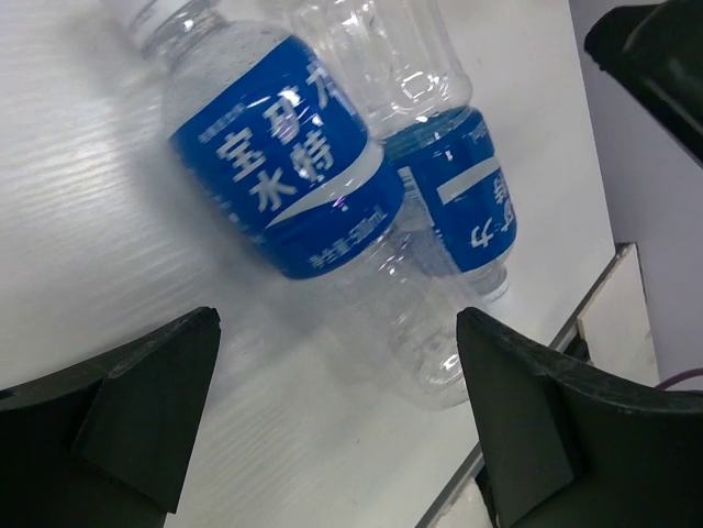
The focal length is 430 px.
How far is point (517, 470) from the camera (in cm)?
9.8
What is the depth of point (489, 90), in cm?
31.4
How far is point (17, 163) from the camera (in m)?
0.131
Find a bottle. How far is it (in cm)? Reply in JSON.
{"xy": [259, 123], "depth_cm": 12.6}
